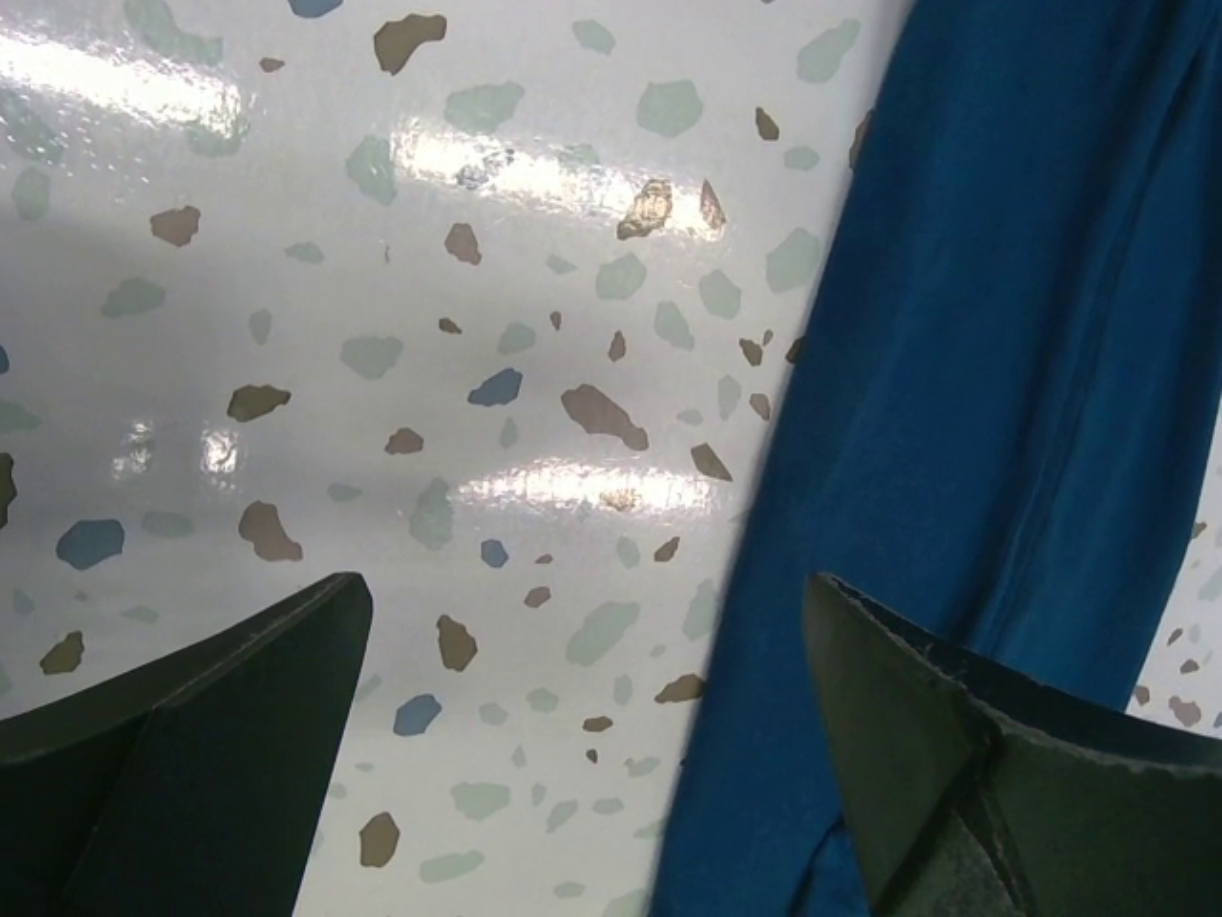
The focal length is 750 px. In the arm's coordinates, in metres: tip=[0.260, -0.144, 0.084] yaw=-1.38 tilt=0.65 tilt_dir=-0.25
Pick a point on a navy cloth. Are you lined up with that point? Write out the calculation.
Navy cloth: pixel (990, 453)
Spot straight below the gripper: (511, 483)
Offset right in the image ≈ 0.168 m
Offset up in the image ≈ -0.001 m
Image right, in the arm's axes = (cos(yaw), sin(yaw)) = (cos(-1.38), sin(-1.38)) = (0.190, -0.982)
Image up, in the arm's axes = (-sin(yaw), cos(yaw)) = (0.982, 0.190)
Move = offset right * image right + offset up * image up = 0.168 * (0.190, -0.982) + (-0.001) * (0.982, 0.190) = (0.031, -0.165) m
New position = tip + move = (0.260, -0.144) + (0.031, -0.165) = (0.291, -0.309) m
Length of the move = sqrt(0.031^2 + (-0.165)^2) = 0.168 m
Lined up (within 0.02 m)? 0.168 >= 0.02, so no
